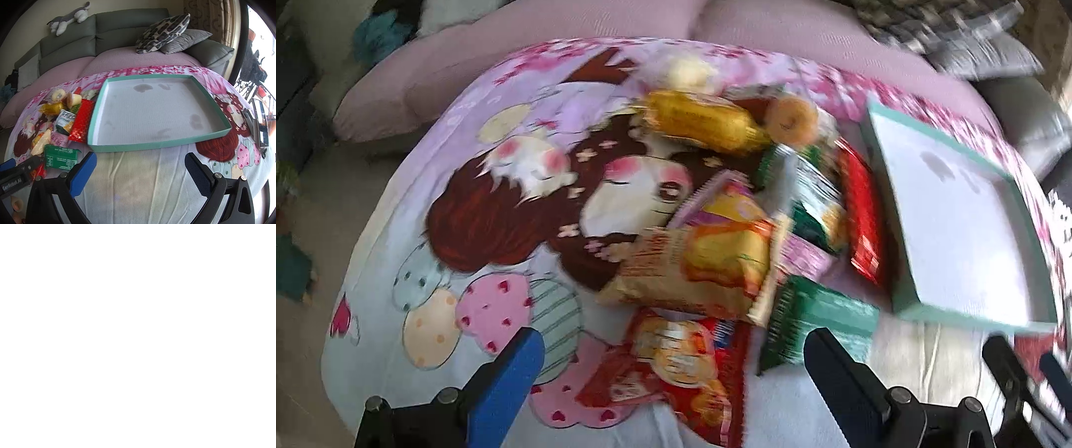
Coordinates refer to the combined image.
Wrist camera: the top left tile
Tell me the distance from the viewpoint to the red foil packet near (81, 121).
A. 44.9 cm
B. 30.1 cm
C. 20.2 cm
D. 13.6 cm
C

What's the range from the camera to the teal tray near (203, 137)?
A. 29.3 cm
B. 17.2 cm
B

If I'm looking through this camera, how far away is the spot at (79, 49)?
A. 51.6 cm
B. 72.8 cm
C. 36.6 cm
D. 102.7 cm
B

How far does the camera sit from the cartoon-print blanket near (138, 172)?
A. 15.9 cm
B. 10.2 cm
A

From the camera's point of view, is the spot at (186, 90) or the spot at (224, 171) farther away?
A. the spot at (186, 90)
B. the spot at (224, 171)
A

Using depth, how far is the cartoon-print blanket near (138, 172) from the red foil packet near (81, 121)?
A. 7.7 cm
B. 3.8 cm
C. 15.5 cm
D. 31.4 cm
C

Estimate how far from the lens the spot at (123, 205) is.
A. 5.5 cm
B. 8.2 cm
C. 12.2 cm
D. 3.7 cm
C

